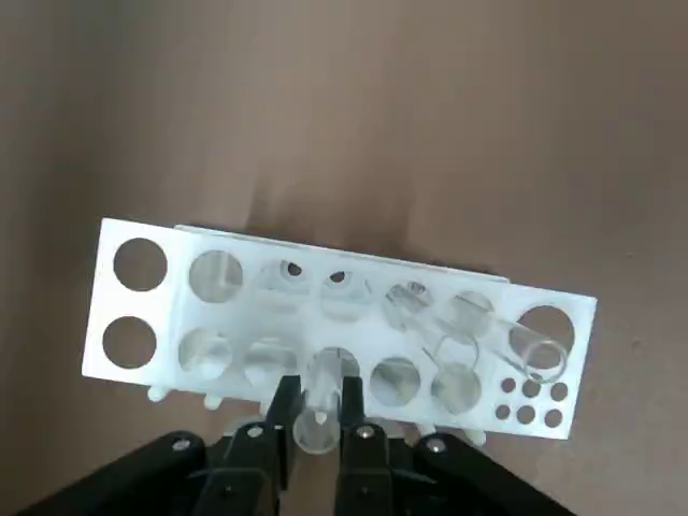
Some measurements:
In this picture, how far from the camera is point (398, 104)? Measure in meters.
0.272 meters
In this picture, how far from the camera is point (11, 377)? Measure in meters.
0.266 meters
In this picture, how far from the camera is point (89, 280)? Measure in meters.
0.266 meters
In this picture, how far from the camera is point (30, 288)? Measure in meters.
0.264 meters
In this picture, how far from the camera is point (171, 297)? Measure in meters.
0.171 meters
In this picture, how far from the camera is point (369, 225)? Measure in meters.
0.276 meters
